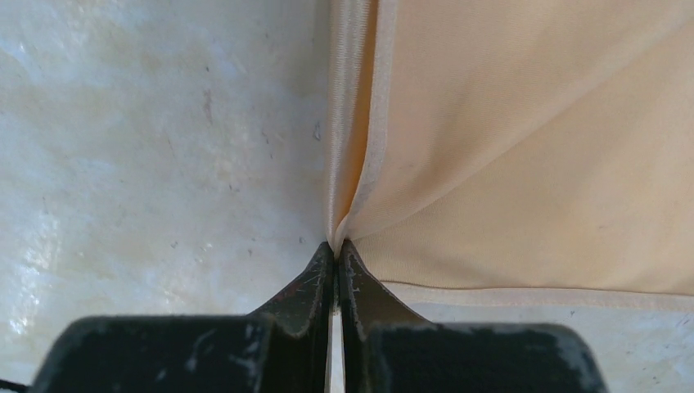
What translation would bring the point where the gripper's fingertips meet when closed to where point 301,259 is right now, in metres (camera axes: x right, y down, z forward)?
(-0.016, 0.005, 0.003)

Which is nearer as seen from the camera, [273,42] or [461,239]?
[273,42]

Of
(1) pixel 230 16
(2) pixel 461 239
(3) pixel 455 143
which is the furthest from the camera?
(2) pixel 461 239

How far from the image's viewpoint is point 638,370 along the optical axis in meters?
0.203

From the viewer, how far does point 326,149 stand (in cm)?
13.3

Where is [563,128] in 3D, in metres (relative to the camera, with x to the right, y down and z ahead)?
(0.085, -0.028, 0.138)

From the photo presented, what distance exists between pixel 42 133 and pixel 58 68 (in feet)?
0.081

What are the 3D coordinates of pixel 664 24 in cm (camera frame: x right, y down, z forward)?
(11.1, -6.1, 12.3)

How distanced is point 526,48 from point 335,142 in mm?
75

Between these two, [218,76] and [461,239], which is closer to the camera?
[218,76]

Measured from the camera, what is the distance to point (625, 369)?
0.201 meters

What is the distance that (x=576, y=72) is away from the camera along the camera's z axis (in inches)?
5.02

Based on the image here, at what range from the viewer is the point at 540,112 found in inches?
5.23

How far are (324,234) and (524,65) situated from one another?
99 mm

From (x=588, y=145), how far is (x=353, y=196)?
98 mm

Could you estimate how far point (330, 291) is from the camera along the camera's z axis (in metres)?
0.098

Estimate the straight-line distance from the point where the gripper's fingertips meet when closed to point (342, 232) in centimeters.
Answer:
0.8

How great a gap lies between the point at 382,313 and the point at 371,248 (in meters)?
0.078

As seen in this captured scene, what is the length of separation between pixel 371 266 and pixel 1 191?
0.477 ft

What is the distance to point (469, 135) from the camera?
0.442 ft

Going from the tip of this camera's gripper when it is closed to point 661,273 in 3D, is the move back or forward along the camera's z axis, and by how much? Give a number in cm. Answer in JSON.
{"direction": "forward", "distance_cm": 2.2}

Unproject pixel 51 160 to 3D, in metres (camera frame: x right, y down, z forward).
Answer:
(-0.107, -0.014, 0.127)

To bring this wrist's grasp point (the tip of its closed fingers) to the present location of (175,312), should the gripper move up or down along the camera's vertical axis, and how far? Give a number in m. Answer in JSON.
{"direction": "down", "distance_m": 0.031}

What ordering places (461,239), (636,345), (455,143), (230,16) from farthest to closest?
(636,345)
(461,239)
(455,143)
(230,16)

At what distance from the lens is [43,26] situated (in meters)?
0.109

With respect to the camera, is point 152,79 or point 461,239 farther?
point 461,239

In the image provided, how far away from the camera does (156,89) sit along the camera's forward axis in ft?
0.392
